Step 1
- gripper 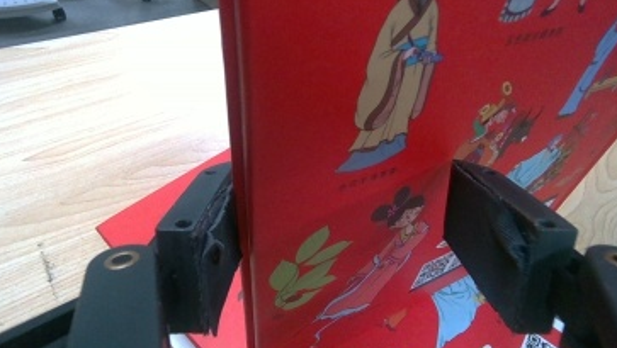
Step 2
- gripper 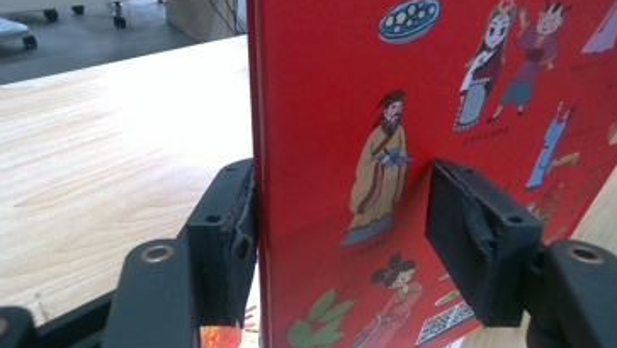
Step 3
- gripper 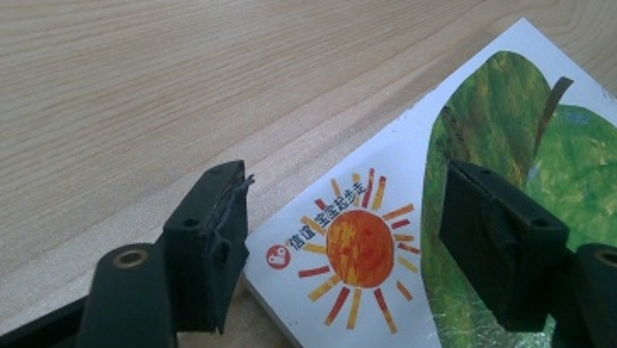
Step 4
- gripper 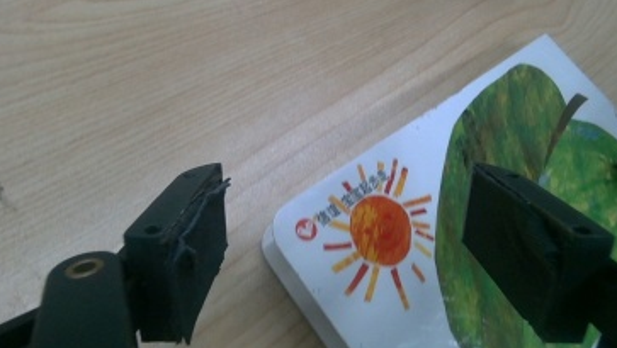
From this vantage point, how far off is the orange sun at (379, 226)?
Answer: 141mm.
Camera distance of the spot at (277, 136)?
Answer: 159mm.
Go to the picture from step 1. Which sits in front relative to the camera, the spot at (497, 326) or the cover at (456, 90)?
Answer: The cover at (456, 90).
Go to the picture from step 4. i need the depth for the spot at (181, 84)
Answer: 157mm.
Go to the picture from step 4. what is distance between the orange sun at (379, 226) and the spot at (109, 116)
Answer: 116mm.
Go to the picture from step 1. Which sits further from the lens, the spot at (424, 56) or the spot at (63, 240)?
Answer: The spot at (63, 240).
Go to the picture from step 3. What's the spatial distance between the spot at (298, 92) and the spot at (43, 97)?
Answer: 91mm.
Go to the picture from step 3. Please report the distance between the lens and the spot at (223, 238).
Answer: 77mm.
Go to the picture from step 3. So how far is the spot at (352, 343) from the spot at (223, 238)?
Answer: 44mm.
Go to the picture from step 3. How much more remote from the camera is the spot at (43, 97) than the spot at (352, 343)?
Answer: 30mm.
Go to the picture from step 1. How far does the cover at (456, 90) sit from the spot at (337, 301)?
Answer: 80mm.
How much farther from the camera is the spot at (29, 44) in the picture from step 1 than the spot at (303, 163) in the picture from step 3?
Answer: 227mm.
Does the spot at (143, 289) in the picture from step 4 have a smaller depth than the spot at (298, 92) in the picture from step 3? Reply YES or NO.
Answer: YES.
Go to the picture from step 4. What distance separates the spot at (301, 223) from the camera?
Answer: 136mm.
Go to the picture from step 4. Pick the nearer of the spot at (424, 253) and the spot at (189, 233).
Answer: The spot at (189, 233).
